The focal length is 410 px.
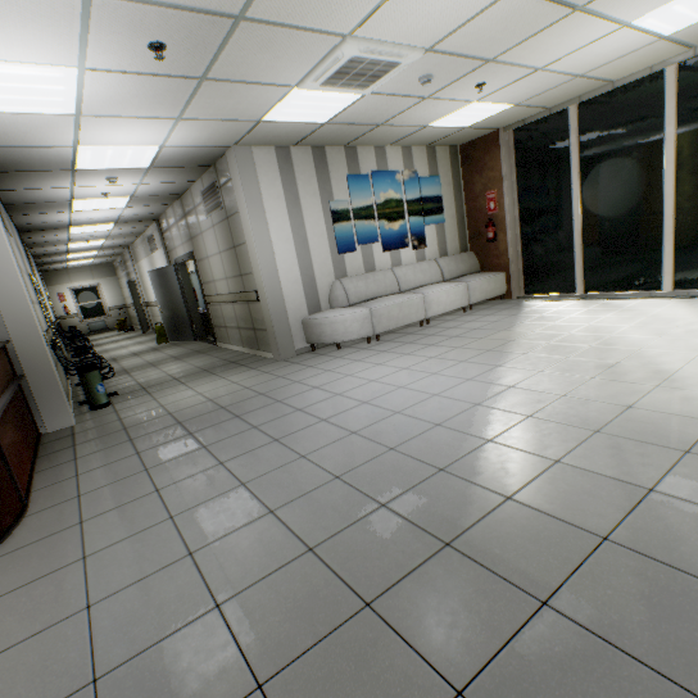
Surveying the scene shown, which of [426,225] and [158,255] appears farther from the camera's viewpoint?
[158,255]

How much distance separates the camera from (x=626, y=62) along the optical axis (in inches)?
222

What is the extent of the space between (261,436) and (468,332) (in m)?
3.88

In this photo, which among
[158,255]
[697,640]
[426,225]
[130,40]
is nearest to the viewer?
[697,640]

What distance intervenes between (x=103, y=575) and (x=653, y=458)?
3188 millimetres

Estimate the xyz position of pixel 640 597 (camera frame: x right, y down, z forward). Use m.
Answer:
(1.11, 0.95, 1.51)

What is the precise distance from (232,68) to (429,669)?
470 cm

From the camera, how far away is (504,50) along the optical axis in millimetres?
4592

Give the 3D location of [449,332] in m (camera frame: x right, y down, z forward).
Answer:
(1.62, -0.24, 6.61)

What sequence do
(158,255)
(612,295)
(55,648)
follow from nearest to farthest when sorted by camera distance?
1. (55,648)
2. (612,295)
3. (158,255)

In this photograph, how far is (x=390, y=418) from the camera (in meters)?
3.62

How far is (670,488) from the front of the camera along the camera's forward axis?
2.08 m

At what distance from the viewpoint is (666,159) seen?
20.2ft

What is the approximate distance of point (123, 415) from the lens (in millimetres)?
5316

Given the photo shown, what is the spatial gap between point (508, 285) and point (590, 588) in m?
7.85

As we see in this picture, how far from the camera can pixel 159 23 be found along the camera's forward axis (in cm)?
310

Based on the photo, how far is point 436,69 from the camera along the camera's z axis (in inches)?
188

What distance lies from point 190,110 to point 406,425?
4.17 m

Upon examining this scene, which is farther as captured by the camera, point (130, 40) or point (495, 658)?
point (130, 40)

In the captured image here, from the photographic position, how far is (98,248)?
14645mm

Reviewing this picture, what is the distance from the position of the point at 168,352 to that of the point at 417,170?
23.2 feet

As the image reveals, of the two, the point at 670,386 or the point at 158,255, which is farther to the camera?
the point at 158,255

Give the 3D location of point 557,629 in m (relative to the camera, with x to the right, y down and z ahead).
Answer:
(0.76, 1.03, 1.45)
